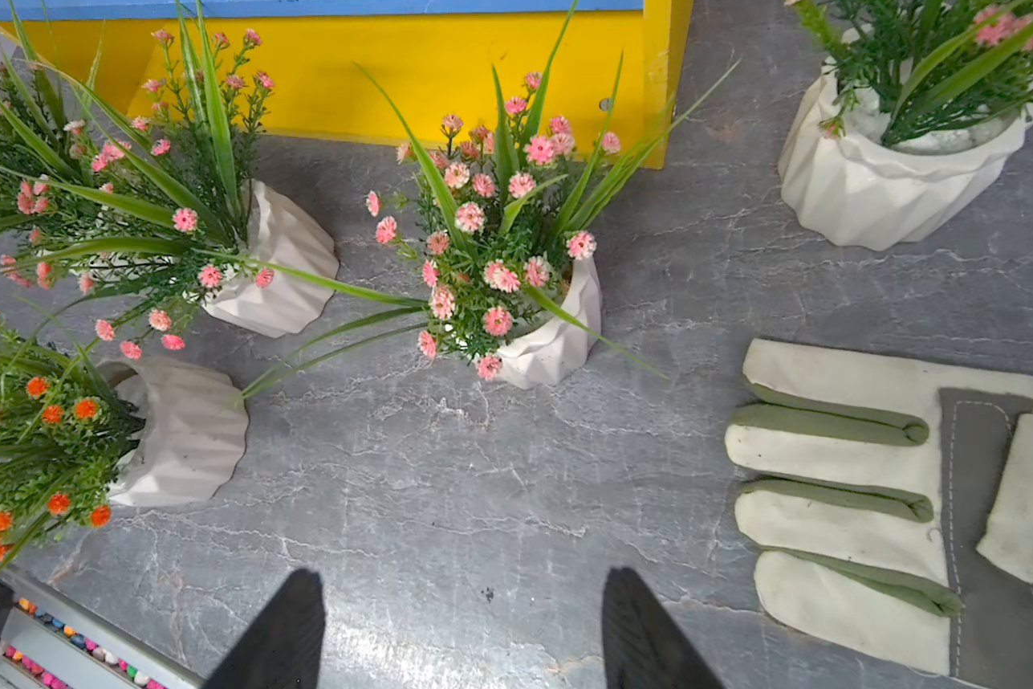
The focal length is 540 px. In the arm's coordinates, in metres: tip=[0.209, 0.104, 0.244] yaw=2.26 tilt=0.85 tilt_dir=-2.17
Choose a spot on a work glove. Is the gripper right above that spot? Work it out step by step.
Work glove: pixel (1017, 495)
Going straight down, the gripper lands at: (583, 537)
Gap right in the picture ≈ 0.195 m
Gap up in the picture ≈ 0.022 m
Picture right, in the arm's axes = (cos(yaw), sin(yaw)) = (cos(2.26), sin(2.26)) = (-0.636, 0.772)
Picture up, in the arm's axes = (-sin(yaw), cos(yaw)) = (-0.772, -0.636)
Move = gap right · picture right + gap up · picture up = 0.195 · (-0.636, 0.772) + 0.022 · (-0.772, -0.636) = (-0.141, 0.137) m
Target = tip + move = (0.209, 0.104) + (-0.141, 0.137) = (0.068, 0.241) m
Distance to move = √((-0.141)² + 0.137²) = 0.197 m
Lined up (within 0.02 m)? 0.197 ≥ 0.02, so no
